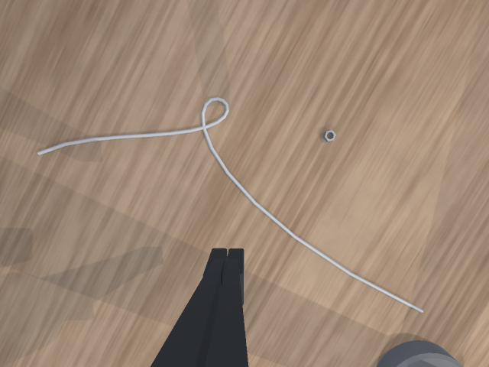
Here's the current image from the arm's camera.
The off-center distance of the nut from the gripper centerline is 9.4 cm to the right.
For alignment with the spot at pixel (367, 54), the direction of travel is right.
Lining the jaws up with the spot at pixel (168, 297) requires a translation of 6.7 cm to the left and 7.9 cm down.
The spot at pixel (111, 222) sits 15.1 cm from the gripper's fingertips.
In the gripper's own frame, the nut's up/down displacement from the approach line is 8.1 cm up.
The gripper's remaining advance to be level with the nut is 9.6 cm.
